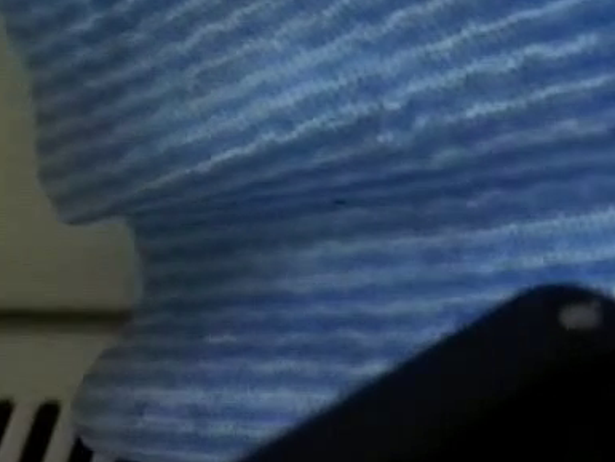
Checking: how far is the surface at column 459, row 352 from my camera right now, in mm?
~115mm
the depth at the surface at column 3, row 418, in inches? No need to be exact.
~12in
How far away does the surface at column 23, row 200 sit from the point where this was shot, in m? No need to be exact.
~0.30m
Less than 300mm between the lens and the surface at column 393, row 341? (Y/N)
Y
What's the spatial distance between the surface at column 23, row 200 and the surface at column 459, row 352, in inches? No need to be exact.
~8in
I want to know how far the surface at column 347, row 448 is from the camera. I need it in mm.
~102mm
